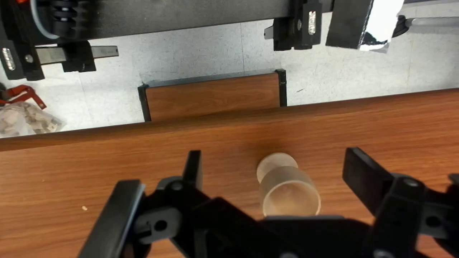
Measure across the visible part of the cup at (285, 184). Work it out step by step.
True size ≈ 4.3 cm
Endpoints: (258, 189), (312, 181)
Size in the image = √((312 - 258)² + (189 - 181)²) = 55 px
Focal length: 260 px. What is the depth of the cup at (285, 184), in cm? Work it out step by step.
Depth = focal length · true size / size in the image = 260 · 4.3 / 55 = 20.3 cm
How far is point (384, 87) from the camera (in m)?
1.004
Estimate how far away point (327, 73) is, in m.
0.992
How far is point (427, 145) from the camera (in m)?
0.255
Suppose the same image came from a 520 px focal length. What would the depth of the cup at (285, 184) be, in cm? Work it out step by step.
Depth = focal length · true size / size in the image = 520 · 4.3 / 55 = 40.7 cm
